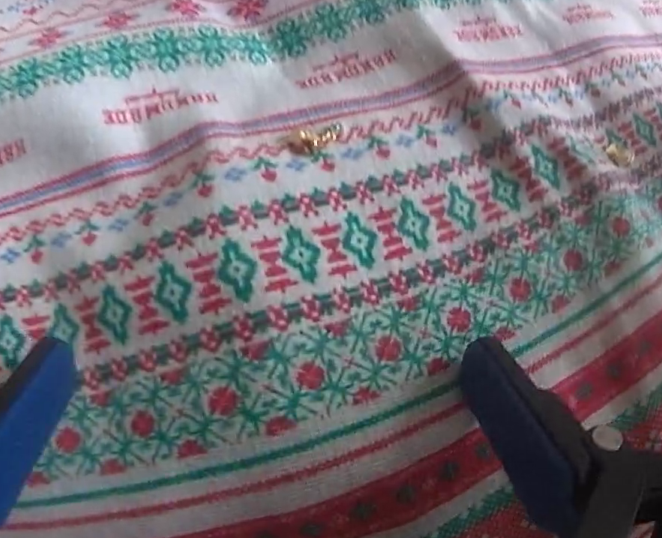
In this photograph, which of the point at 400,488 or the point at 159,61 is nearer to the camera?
the point at 400,488

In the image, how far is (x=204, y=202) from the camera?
12.8 cm

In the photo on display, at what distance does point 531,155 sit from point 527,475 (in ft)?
0.34

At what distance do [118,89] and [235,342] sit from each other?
0.311 ft

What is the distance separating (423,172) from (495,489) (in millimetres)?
97

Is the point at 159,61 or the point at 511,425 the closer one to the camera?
the point at 511,425

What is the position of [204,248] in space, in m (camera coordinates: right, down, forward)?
(-0.035, -0.005, 0.123)

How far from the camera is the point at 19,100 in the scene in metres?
0.12

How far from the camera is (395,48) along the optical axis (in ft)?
0.54

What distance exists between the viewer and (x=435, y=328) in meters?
0.12

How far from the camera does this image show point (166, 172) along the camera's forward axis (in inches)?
5.19

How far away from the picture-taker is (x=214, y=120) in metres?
0.14

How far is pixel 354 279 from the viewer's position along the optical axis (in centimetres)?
12.6

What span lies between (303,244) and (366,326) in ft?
0.09

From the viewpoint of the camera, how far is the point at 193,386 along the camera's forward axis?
0.360 ft

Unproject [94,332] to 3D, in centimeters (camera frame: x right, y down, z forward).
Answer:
(-6.3, 1.9, 11.3)

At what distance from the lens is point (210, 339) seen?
0.376 ft

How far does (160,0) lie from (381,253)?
0.13 m

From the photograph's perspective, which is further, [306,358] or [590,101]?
[590,101]

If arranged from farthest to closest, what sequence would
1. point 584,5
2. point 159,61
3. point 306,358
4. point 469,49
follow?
1. point 584,5
2. point 469,49
3. point 159,61
4. point 306,358

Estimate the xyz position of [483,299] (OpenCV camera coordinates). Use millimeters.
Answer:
(44, 9, 127)

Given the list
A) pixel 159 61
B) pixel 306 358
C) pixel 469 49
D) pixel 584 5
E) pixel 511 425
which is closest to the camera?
pixel 511 425

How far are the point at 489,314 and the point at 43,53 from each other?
174mm
